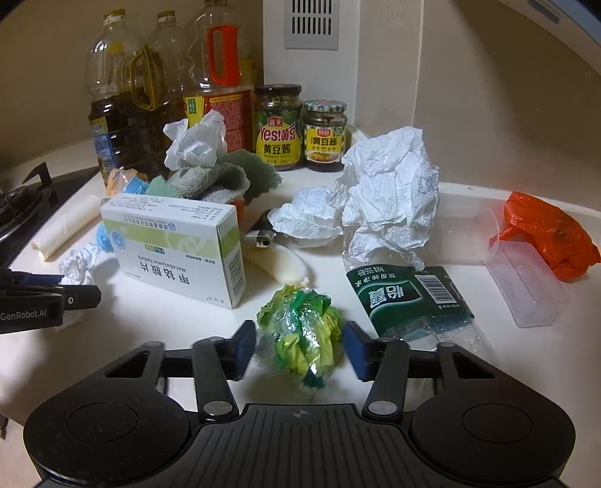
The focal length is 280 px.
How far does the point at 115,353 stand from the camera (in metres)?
0.159

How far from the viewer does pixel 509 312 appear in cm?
18.4

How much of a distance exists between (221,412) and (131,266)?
7.85 inches

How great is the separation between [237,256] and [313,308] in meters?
0.069

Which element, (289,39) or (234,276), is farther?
(289,39)

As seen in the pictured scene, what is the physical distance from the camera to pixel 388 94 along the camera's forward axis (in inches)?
9.72

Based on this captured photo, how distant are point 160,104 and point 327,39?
10.20 inches

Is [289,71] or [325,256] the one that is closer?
[325,256]

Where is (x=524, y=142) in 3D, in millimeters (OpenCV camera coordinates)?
(235, -119, 201)

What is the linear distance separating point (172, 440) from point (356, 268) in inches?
6.31

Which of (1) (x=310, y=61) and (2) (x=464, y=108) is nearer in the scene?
(2) (x=464, y=108)

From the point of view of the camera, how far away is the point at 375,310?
16.0 cm

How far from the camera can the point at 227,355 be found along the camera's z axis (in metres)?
0.091

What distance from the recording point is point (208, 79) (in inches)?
12.26

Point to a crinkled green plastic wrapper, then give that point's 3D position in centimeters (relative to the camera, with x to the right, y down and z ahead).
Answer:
[301, 330], at (0.2, 3.6, 13.4)

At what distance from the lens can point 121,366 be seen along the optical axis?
6.8cm

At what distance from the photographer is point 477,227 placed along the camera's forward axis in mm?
247

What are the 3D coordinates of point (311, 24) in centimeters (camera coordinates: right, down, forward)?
(2.0, -33.9, 30.4)
